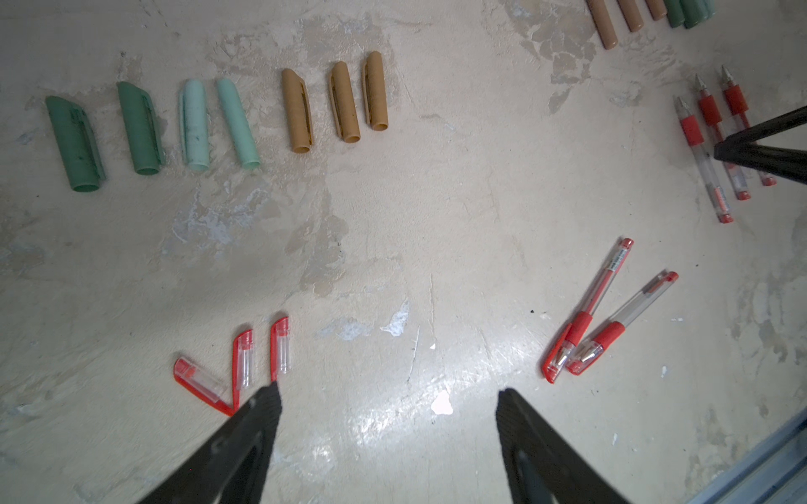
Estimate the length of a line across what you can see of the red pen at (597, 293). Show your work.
Physical size ≈ 15.0 cm
Endpoints: (545, 377), (632, 240)
Apparent size = sqrt((632 - 545)^2 + (377 - 240)^2) = 162 px
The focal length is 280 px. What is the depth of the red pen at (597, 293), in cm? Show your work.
Depth = focal length * physical size / apparent size = 280 * 15.0 / 162 = 25.9 cm
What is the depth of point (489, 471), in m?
0.23
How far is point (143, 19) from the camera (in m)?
0.20
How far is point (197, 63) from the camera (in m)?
0.21
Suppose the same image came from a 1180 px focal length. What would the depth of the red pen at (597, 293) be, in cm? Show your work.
Depth = focal length * physical size / apparent size = 1180 * 15.0 / 162 = 109.3 cm
